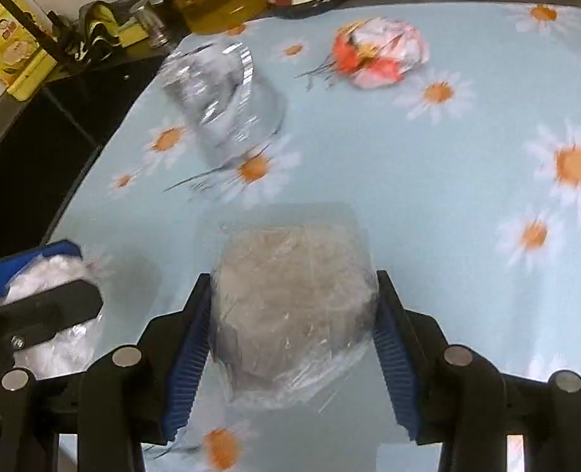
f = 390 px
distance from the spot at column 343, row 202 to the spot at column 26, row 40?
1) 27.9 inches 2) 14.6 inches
1)
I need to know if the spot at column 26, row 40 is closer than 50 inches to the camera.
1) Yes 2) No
1)
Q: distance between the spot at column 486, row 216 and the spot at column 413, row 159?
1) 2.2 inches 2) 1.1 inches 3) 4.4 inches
1)
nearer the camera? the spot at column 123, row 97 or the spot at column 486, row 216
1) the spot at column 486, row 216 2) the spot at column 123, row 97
1)
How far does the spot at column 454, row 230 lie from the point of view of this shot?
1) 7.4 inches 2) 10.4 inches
1)
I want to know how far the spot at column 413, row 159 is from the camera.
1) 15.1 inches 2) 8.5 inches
2)
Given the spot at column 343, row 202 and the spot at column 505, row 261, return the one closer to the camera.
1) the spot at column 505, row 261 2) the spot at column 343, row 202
1)
